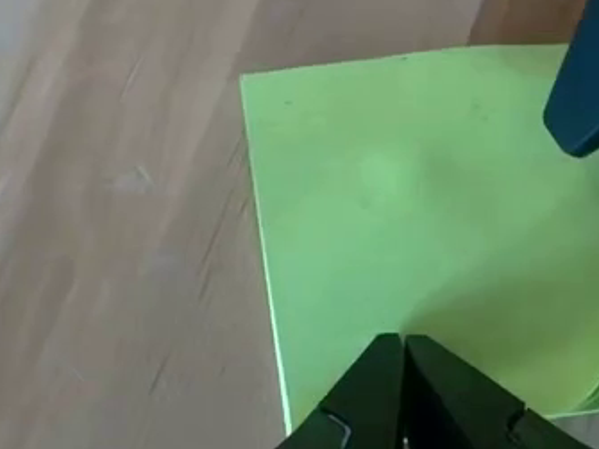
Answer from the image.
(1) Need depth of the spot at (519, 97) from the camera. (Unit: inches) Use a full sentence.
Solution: The distance between the lens and the spot at (519, 97) is 4.3 in.
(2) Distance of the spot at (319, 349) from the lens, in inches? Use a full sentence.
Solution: In this image, the depth of the spot at (319, 349) is roughly 4.1 in.
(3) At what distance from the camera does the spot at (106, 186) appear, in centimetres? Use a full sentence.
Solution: The estimated depth of the spot at (106, 186) from the camera is 11.2 cm.
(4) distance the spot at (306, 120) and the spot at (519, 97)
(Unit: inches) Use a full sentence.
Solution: The distance of the spot at (306, 120) from the spot at (519, 97) is about 1.6 in.
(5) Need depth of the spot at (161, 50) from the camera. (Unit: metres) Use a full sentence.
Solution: From the lens, the spot at (161, 50) is about 0.116 m away.
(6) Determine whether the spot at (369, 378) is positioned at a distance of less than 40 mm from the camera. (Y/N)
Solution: N.
